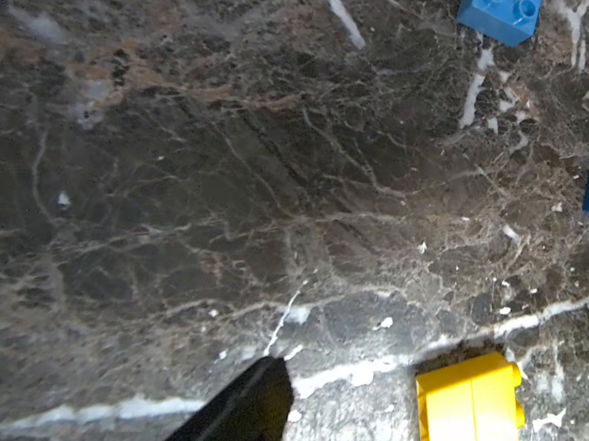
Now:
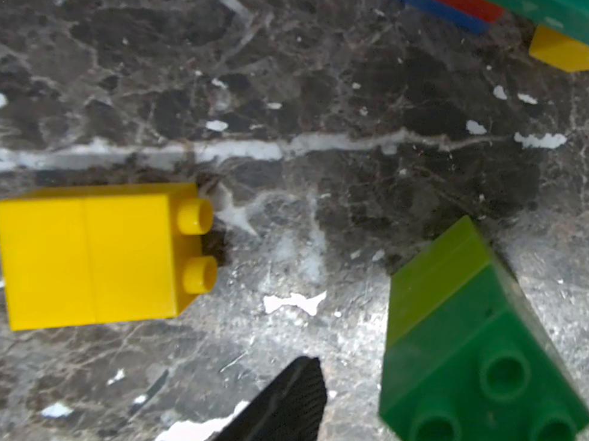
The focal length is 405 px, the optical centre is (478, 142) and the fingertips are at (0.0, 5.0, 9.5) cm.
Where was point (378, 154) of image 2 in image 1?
[586, 309]
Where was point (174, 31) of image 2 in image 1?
[482, 256]
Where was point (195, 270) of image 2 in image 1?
[521, 412]
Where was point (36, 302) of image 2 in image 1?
out of view
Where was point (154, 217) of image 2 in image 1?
[506, 381]
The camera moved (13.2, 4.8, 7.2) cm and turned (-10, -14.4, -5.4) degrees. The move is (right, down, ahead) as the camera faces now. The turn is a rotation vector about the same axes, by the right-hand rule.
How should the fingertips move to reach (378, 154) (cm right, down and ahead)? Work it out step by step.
Match in image 1: (586, 309)
Lens distortion: small
Without the rotation = (586, 309) rotated by (10, 14.4, 5.4) degrees = (681, 257)
Shift in x = 681 - 378 = 303 px
Pixels from centre = 681 - 478 = 203 px
Depth = (focal length * move right - pixels from centre * move ahead) / shift = (405 * 13.2 - 203 * 7.2) / 303 = (5346 - 1461.6) / 303 = 3884.4 / 303 = 12.8 cm
Right of the camera = (x - centre x) * depth / focal length = (378 - 478) * 12.8 / 405 = -3.2 cm
Down from the camera = (y - centre y) * depth / focal length = (154 - 142) * 12.8 / 405 = 0.4 cm
From the fingertips = (right, down, depth) - fingertips = (-3.2, 0.4, 12.8) - (0.0, 5.0, 9.5) = (-3.2, -4.6, 3.3) cm
Between the fingers? no
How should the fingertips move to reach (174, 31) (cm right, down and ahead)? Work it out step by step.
Match in image 1: (482, 256)
Lens distortion: small
Without the rotation = (482, 256) rotated by (10, 14.4, 5.4) degrees = (577, 189)
Shift in x = 577 - 174 = 403 px
Pixels from centre = 577 - 478 = 99 px
Depth = (focal length * move right - pixels from centre * move ahead) / shift = (405 * 13.2 - 99 * 7.2) / 403 = (5346 - 712.8) / 403 = 4633.2 / 403 = 11.5 cm
Right of the camera: about -8.6 cm
Down from the camera: about -3.0 cm
From the fingertips = (right, down, depth) - fingertips = (-8.6, -3.0, 11.5) - (0.0, 5.0, 9.5) = (-8.6, -8.0, 2.0) cm
Between the fingers? no
